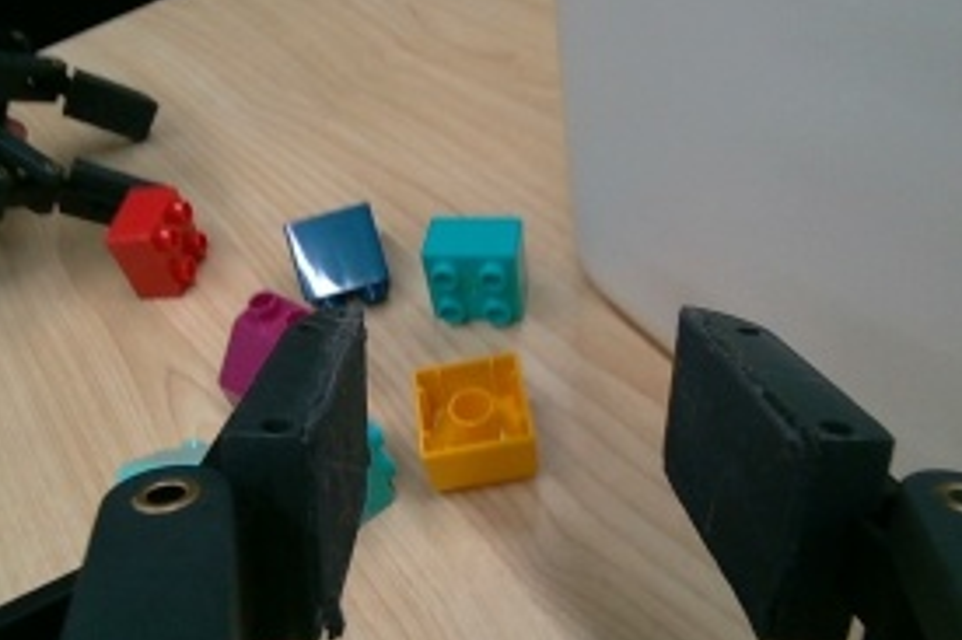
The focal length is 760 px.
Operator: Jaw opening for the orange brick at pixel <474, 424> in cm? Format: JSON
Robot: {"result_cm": 3.2}
